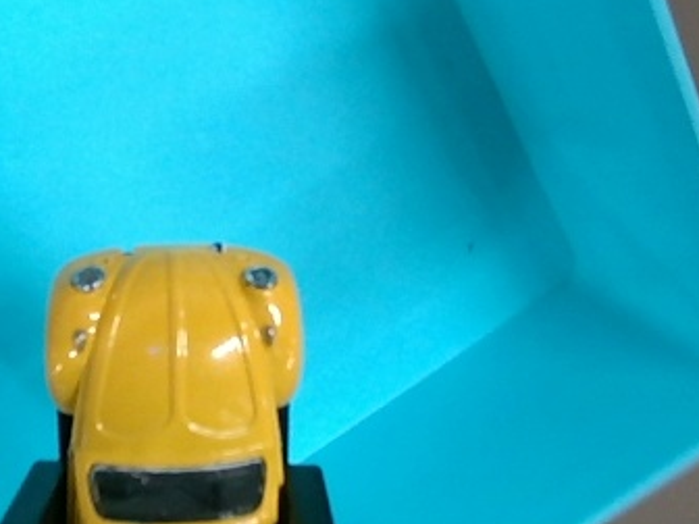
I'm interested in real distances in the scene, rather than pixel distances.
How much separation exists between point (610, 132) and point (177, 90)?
0.147 metres

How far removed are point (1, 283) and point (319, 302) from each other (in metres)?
0.128

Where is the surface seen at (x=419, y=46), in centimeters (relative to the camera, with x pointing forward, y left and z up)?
(31.1, -2.6, 8.3)

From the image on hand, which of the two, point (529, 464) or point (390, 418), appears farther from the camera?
point (390, 418)

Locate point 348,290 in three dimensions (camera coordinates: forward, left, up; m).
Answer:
(0.343, 0.001, -0.011)

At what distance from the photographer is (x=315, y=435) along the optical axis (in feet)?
1.205

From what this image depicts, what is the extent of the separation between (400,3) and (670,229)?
12.3 cm

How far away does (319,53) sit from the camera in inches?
11.71

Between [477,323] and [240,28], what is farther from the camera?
[477,323]

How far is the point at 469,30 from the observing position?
0.314 metres

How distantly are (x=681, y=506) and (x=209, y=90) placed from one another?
0.351m

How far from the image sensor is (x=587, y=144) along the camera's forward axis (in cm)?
29.2

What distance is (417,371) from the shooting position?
0.373 metres

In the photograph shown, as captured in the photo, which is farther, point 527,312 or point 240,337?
point 527,312

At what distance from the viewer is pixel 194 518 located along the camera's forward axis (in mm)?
131

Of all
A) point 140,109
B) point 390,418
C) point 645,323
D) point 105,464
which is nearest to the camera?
point 105,464

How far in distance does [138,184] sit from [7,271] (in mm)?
58

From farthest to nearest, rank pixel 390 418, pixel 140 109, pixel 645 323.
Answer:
1. pixel 390 418
2. pixel 645 323
3. pixel 140 109

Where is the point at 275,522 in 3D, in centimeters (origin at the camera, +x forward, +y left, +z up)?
(13.9, 1.3, -4.4)

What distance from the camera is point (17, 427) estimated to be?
287 millimetres

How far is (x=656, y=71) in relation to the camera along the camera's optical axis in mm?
231

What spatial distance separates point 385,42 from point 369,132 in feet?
0.114

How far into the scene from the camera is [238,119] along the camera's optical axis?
0.970 ft
